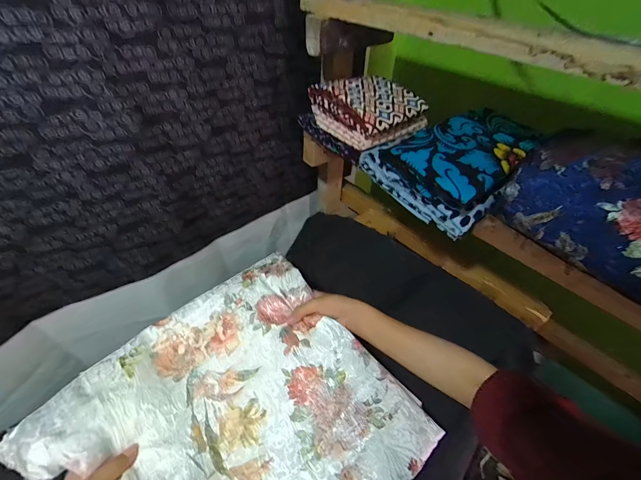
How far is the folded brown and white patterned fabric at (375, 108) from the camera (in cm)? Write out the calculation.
Endpoints: (316, 123), (425, 102)
Real size ≈ 21.4 cm
Size in the image = √((425 − 316)² + (123 − 102)²) = 111 px
Focal length ≈ 300 px
Distance from the camera = focal length × real size ÷ size in the image = 300 × 21.4 ÷ 111 = 57.8 cm
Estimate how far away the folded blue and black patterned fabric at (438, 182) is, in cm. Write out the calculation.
Endpoints: (490, 109), (413, 214)
Real size ≈ 22.0 cm
Size in the image = √((490 − 413)² + (214 − 109)²) = 130 px
Distance from the camera = focal length × real size ÷ size in the image = 300 × 22.0 ÷ 130 = 50.8 cm
